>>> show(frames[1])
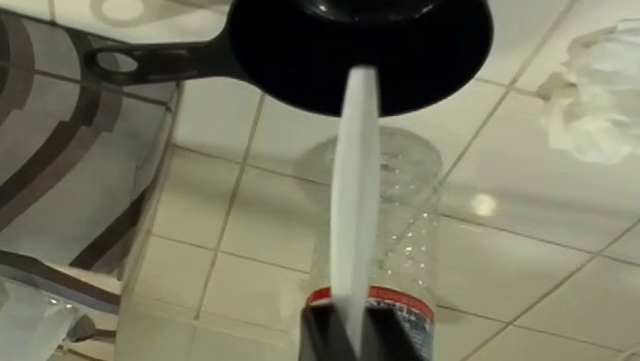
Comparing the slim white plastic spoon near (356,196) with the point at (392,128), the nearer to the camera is the slim white plastic spoon near (356,196).
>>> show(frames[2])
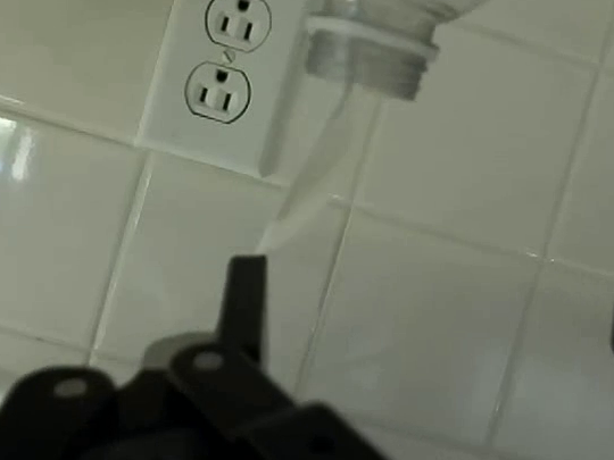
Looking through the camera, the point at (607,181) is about 460 millimeters away.
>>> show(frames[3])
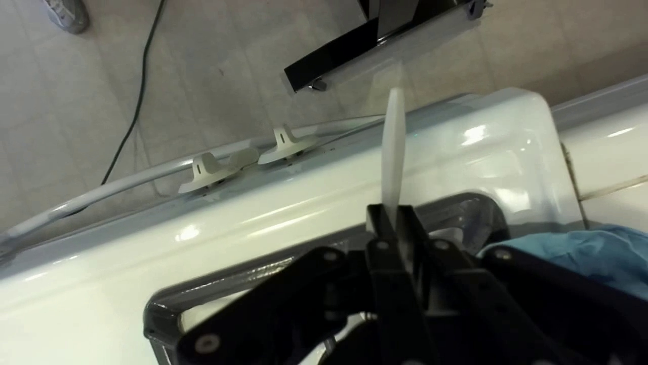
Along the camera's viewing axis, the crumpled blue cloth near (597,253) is 210 millimeters out.
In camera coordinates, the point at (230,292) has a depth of 267 millimeters.
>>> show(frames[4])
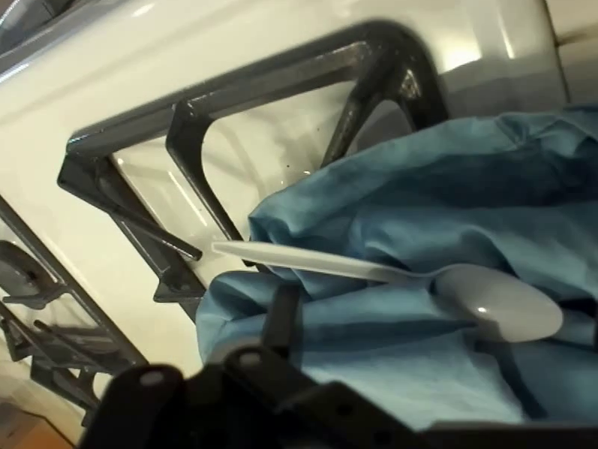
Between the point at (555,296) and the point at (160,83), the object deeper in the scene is the point at (160,83).
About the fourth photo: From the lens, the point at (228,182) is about 365 millimeters away.
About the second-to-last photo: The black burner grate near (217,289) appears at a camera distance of 268 millimeters.
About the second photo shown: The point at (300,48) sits 434 millimeters from the camera.
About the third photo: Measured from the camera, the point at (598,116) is 247 millimeters away.
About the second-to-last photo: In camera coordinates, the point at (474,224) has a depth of 235 millimeters.
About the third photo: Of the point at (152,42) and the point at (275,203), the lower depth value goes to the point at (275,203).
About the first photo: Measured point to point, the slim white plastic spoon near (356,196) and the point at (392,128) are 249 millimeters apart.
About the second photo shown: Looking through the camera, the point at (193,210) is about 438 millimeters away.
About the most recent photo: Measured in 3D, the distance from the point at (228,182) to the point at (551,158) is 223 millimeters.
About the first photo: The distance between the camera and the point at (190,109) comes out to 423 millimeters.
